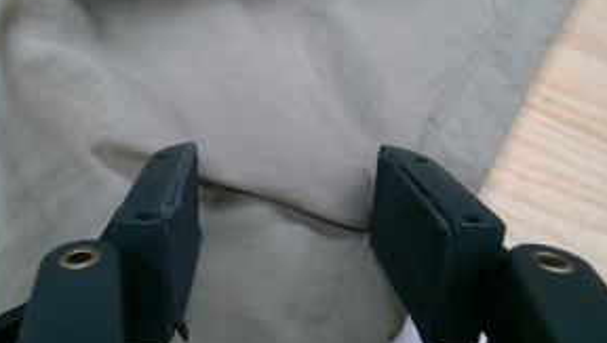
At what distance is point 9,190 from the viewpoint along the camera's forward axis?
3.68 inches

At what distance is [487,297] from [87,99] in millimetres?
96

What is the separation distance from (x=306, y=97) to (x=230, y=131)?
2.2cm

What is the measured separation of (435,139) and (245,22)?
62mm

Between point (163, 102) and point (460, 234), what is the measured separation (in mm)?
77

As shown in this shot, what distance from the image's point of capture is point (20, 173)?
0.313 ft

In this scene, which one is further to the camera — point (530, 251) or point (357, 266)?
point (357, 266)

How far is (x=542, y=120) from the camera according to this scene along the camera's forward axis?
0.139 m

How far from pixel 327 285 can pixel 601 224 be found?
76 mm

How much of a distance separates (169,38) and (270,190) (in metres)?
0.056

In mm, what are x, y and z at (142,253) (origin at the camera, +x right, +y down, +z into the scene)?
(-25, 13, 68)

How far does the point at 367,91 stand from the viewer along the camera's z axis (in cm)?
12.0

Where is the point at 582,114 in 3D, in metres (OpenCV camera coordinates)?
(0.080, -0.017, 0.142)

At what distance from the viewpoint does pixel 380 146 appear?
101 mm

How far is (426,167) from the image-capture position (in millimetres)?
90

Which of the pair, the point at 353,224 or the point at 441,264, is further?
the point at 353,224

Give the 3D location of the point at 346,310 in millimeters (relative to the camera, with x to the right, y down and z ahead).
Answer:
(8, 28, 94)

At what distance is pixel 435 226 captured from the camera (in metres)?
0.076

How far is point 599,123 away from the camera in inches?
5.56

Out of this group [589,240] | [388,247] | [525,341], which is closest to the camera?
[525,341]

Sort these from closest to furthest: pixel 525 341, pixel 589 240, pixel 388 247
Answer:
pixel 525 341
pixel 388 247
pixel 589 240

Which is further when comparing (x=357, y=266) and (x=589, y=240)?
(x=589, y=240)

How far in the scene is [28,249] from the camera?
92 millimetres
